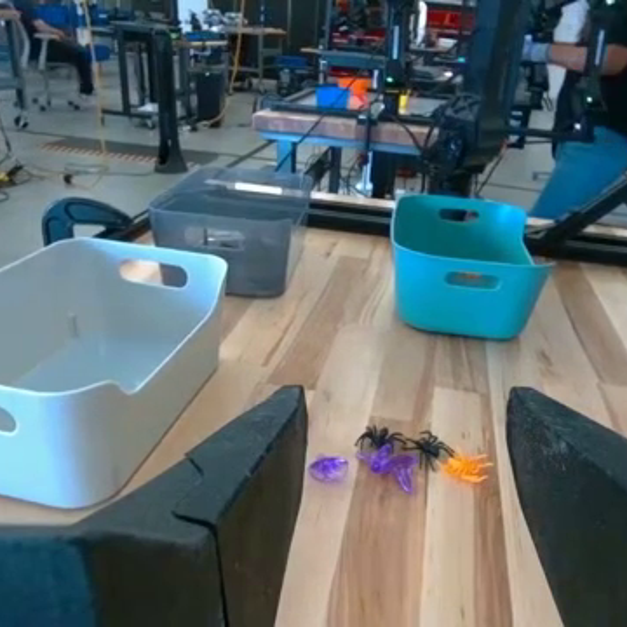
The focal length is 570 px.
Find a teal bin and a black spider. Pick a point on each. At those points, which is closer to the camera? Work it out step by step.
Teal bin: at (471, 279), depth ≈ 52.0 cm
Black spider: at (429, 444), depth ≈ 37.3 cm
Depths: 37.3 < 52.0
Closer to the camera: black spider
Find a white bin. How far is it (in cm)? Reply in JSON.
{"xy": [37, 375], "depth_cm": 40.5}
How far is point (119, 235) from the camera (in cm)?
62.0
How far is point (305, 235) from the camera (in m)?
0.731
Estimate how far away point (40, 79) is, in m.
5.126
